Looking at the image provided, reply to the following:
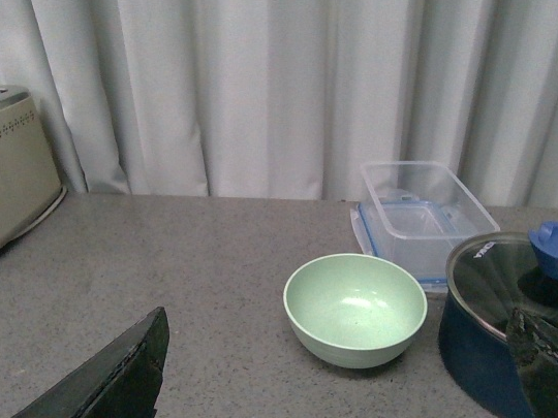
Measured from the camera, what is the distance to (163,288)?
0.503 meters

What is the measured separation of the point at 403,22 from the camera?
0.556m

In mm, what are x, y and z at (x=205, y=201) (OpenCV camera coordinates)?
(-125, -12, 707)

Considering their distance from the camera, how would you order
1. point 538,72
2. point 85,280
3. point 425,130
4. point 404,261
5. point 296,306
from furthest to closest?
point 425,130 → point 538,72 → point 85,280 → point 404,261 → point 296,306

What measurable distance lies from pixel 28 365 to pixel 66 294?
10.8cm

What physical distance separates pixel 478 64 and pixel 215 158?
16.55 inches

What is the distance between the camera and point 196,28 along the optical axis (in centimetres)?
59.0

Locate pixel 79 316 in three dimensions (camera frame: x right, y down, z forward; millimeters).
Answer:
(-224, 121, 464)

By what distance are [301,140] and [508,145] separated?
328mm

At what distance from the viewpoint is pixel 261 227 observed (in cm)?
62.3

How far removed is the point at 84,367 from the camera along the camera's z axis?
3.03 inches

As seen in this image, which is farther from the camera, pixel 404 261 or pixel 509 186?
pixel 509 186

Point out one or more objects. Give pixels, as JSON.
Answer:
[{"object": "glass lid", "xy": [497, 280]}, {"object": "clear plastic container", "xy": [424, 215]}]

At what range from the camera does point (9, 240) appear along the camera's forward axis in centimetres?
59.4

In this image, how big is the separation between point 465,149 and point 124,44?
0.544 m

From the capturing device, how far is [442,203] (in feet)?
2.142

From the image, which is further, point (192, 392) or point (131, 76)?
point (131, 76)

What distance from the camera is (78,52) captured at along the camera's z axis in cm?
59.1
